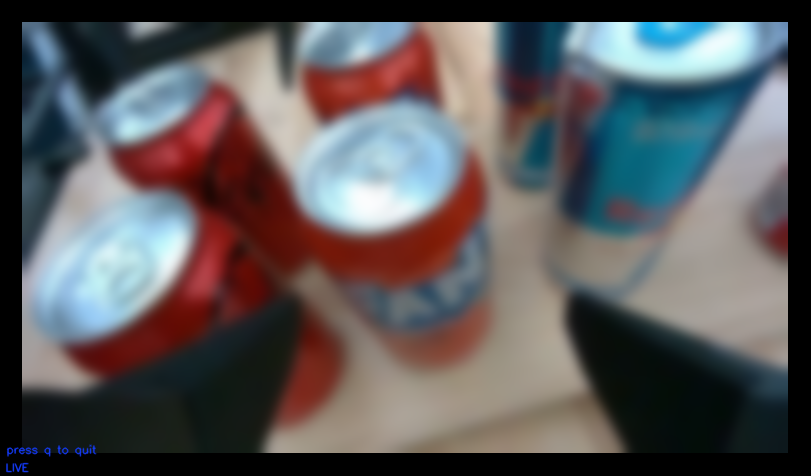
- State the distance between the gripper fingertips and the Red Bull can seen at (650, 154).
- Estimated at 7.9 cm.
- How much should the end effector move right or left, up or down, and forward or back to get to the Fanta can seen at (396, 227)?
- 1.2 cm to the left, 2.0 cm up and 0.9 cm forward, gripper frame.
